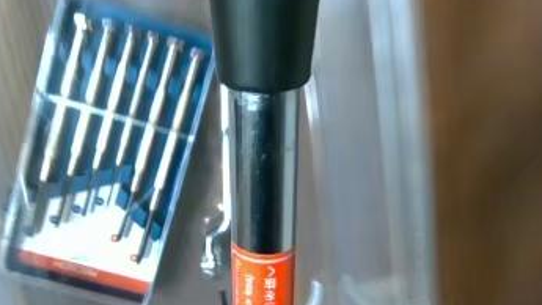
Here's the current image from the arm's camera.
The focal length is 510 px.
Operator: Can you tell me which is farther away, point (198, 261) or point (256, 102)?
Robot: point (198, 261)
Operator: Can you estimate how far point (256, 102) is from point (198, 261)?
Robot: 20.6 cm
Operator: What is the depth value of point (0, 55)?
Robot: 23.5 cm
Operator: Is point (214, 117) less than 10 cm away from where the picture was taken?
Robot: no
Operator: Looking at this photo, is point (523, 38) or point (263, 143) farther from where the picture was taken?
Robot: point (523, 38)
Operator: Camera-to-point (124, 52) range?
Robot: 24.1 cm
